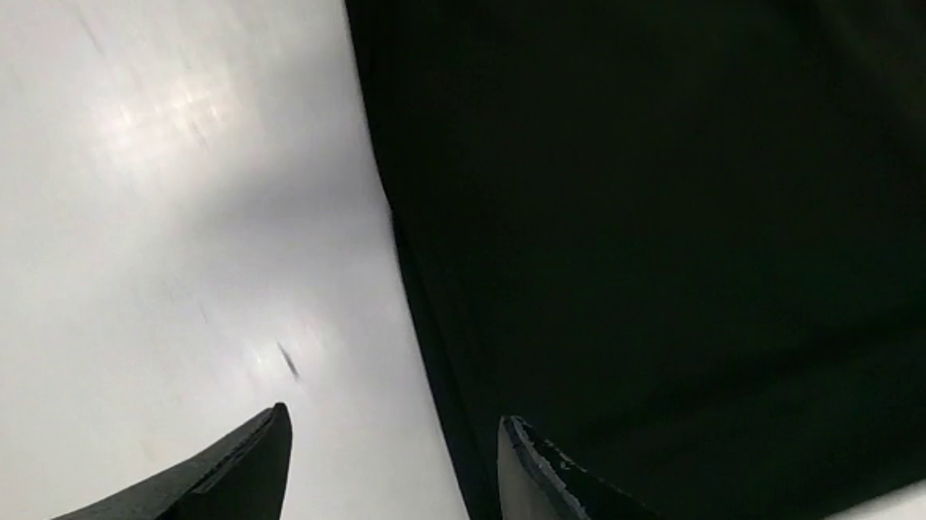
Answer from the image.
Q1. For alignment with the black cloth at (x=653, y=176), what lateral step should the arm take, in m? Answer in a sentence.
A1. The off-center distance of the black cloth at (x=653, y=176) from the gripper centerline is 0.10 m to the right.

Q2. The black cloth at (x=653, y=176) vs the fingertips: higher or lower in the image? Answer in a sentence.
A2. In the image, the black cloth at (x=653, y=176) appears higher than the fingertips.

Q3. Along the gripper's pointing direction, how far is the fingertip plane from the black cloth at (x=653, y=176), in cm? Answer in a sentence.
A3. The gripper's remaining advance to be level with the black cloth at (x=653, y=176) is 13 cm.

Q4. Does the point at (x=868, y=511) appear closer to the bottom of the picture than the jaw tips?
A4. Yes.

